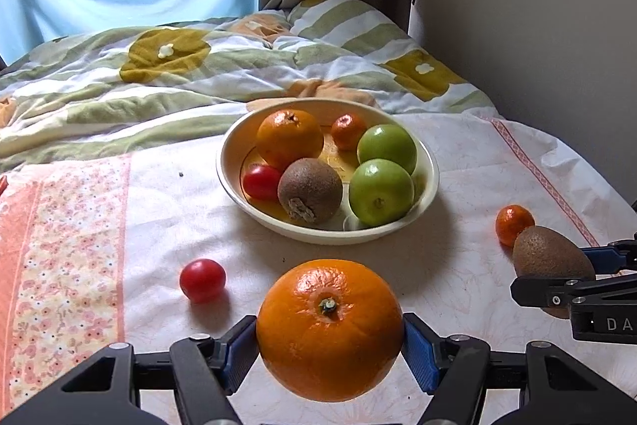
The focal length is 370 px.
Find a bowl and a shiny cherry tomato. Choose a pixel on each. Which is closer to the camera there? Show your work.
Bowl: at (232, 186), depth ≈ 29.5 cm
Shiny cherry tomato: at (203, 280), depth ≈ 24.8 cm
Depths: 24.8 < 29.5
Closer to the camera: shiny cherry tomato
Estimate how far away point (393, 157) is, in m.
0.32
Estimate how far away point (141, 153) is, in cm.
36.3
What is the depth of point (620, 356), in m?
0.25
